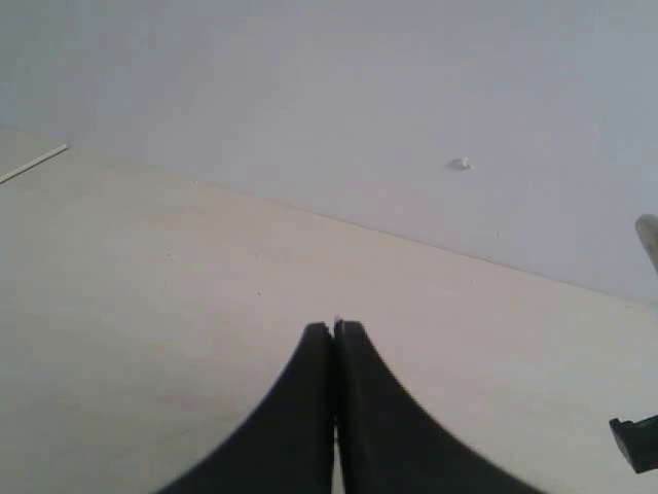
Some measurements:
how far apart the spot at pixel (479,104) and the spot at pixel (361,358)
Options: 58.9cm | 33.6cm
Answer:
58.9cm
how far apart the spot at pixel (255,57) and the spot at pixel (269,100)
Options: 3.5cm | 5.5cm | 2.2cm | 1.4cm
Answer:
5.5cm
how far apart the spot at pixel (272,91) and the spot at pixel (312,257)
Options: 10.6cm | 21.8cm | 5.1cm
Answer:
21.8cm
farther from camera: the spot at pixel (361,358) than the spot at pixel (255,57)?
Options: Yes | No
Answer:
No
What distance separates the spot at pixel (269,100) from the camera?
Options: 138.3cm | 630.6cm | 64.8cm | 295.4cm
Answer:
64.8cm
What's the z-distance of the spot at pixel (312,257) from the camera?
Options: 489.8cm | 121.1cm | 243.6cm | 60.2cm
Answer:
60.2cm
